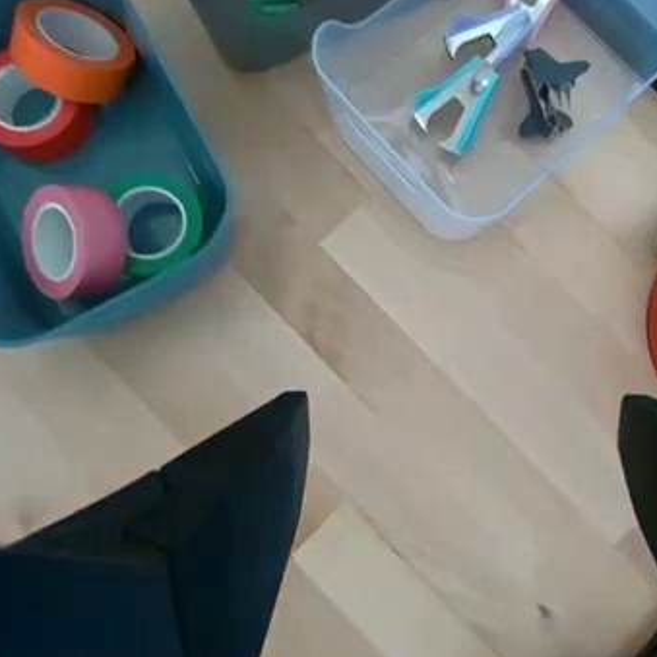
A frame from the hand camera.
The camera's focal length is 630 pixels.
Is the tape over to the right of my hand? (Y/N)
N
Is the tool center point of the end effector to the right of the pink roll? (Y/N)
Y
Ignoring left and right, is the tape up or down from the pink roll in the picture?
up
